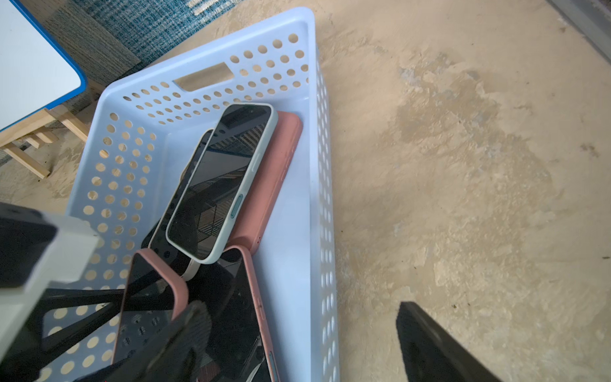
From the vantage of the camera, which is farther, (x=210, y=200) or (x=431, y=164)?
(x=210, y=200)

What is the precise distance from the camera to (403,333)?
9.6 cm

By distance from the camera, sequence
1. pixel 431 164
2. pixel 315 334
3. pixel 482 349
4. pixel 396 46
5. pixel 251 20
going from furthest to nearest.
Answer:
pixel 251 20 → pixel 396 46 → pixel 431 164 → pixel 482 349 → pixel 315 334

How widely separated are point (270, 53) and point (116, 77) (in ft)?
1.44

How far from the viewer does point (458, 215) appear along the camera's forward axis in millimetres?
176

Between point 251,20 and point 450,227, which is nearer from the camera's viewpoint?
point 450,227

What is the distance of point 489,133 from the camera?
0.18 meters

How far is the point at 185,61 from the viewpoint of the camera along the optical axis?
0.21 meters

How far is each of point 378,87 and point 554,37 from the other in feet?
0.46

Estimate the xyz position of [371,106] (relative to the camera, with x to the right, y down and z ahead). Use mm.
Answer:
(67, -80, 227)

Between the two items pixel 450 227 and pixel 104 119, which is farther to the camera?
pixel 104 119

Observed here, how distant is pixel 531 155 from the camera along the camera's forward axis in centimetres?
17.0

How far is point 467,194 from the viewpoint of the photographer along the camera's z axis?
0.582 ft

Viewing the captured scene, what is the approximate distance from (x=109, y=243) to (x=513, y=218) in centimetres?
37.4

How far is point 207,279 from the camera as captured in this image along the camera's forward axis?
21.5cm

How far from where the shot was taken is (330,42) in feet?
0.88

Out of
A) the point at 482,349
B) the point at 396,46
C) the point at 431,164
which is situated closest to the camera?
the point at 482,349

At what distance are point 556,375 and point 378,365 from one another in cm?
10.2

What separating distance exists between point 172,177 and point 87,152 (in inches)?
3.34

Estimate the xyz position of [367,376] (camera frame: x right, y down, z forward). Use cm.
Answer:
(4.6, 12.9, 16.8)

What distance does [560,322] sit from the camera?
141 millimetres

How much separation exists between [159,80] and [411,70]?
0.859ft

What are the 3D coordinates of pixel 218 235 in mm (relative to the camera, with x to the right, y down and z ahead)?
(-79, 37, 203)
